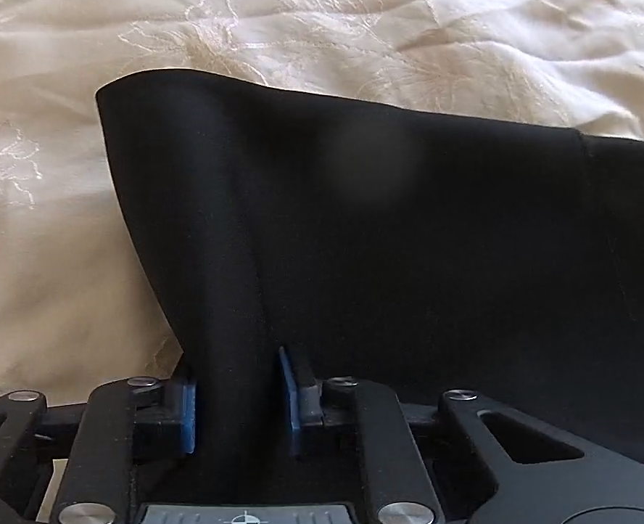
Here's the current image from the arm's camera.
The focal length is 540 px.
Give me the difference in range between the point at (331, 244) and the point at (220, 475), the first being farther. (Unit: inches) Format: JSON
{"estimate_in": 1.0}
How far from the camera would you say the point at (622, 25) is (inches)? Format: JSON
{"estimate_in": 10.8}
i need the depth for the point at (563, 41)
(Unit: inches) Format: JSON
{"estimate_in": 10.0}
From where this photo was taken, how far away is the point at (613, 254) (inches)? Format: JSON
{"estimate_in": 6.9}
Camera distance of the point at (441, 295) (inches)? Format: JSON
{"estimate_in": 6.4}
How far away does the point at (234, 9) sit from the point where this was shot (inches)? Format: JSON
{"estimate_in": 8.5}
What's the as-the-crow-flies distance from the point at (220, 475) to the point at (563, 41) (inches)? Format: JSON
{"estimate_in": 10.5}
